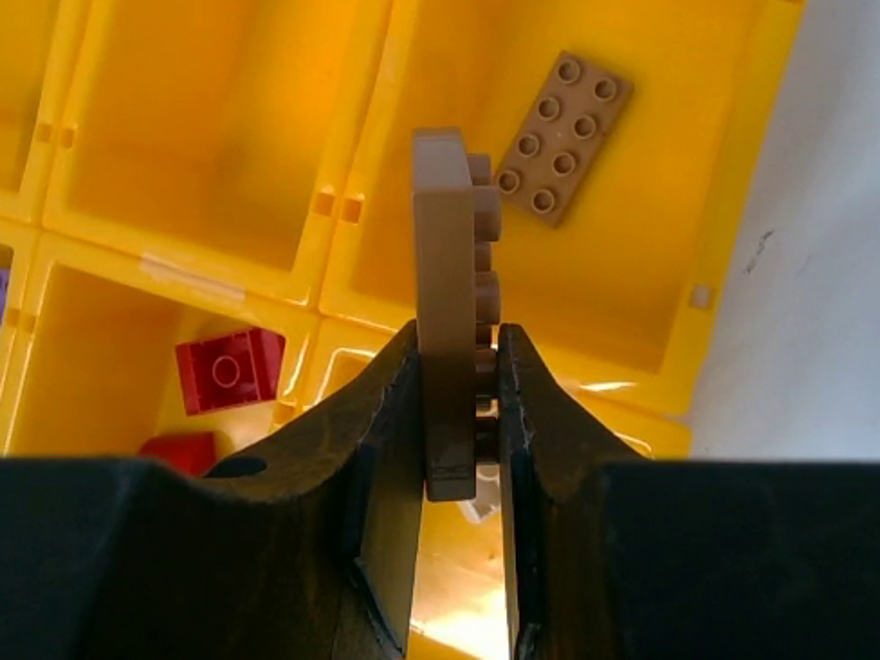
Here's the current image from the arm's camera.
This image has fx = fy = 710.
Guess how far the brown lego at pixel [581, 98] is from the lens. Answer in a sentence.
From the viewpoint of this photo, the brown lego at pixel [581, 98] is 274 millimetres away.
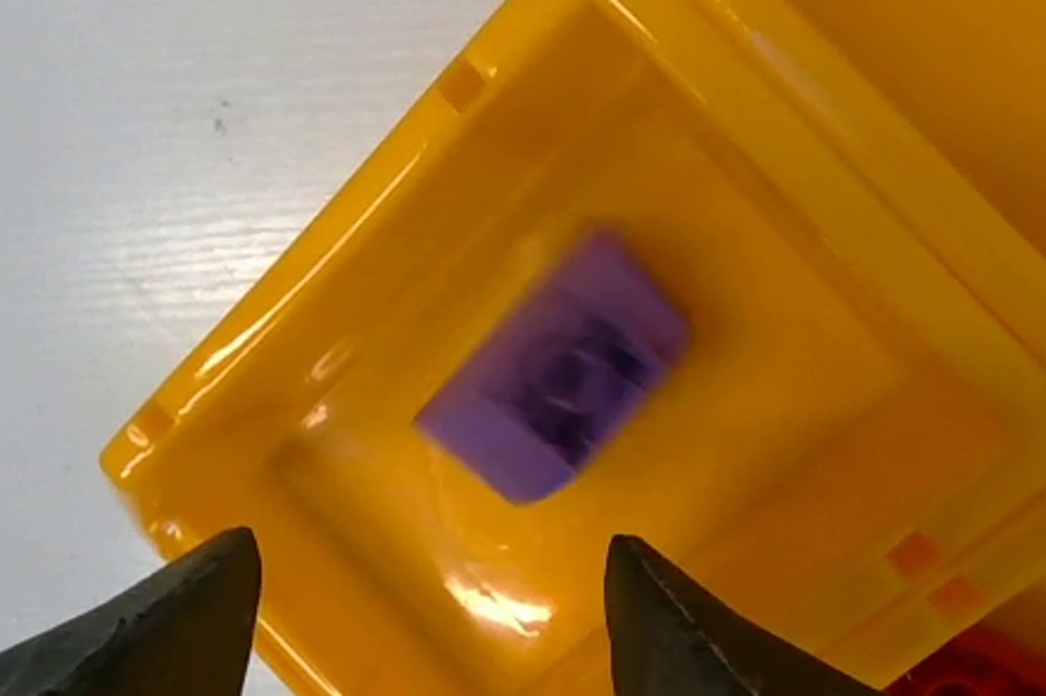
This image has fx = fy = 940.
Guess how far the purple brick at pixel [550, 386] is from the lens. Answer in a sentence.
From the viewpoint of this photo, the purple brick at pixel [550, 386] is 211 millimetres away.
